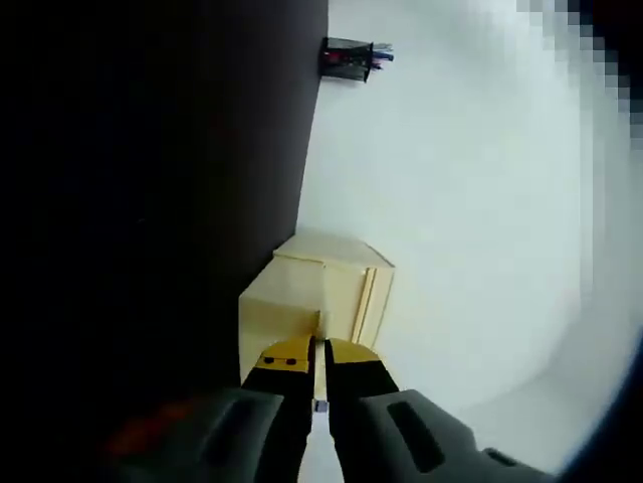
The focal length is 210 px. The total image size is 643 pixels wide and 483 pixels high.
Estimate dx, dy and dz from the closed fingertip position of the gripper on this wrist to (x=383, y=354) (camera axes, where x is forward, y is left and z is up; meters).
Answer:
(0.158, -0.090, -0.119)

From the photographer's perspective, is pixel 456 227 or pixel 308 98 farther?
pixel 456 227

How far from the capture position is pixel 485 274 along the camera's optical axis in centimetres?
26.4

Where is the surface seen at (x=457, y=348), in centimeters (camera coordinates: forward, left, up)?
(28.6, -23.2, -18.6)

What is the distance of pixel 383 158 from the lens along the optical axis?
241 millimetres

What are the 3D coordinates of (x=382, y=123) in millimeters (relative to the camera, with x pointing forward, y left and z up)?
(233, -72, 151)

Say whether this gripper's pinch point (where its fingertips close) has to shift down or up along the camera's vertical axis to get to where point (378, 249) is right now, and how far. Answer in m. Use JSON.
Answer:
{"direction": "up", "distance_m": 0.042}

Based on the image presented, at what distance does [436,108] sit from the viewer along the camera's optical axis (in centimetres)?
22.6

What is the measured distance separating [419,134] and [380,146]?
2.38 inches

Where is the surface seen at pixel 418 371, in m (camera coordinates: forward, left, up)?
(0.292, -0.161, -0.223)

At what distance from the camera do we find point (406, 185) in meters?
0.246

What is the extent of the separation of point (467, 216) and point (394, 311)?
16.9cm

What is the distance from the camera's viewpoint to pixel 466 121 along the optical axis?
0.227 metres

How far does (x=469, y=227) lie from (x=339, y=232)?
0.190m

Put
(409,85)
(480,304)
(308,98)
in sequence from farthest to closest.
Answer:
(480,304)
(409,85)
(308,98)

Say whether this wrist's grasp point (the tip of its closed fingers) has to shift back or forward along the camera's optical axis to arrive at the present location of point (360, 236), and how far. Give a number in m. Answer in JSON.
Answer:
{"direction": "forward", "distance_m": 0.132}

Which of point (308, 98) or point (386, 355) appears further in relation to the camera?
point (386, 355)

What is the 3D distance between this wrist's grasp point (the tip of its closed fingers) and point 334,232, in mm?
146

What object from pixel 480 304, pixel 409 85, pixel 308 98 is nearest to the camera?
pixel 308 98

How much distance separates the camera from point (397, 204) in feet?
0.819

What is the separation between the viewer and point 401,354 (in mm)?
284

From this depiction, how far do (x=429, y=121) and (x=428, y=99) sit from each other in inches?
1.50

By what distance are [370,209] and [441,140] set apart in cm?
14.5

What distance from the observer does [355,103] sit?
0.229 meters

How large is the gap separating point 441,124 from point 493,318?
1.110 ft

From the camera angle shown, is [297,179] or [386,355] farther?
[386,355]

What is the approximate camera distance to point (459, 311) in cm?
27.3
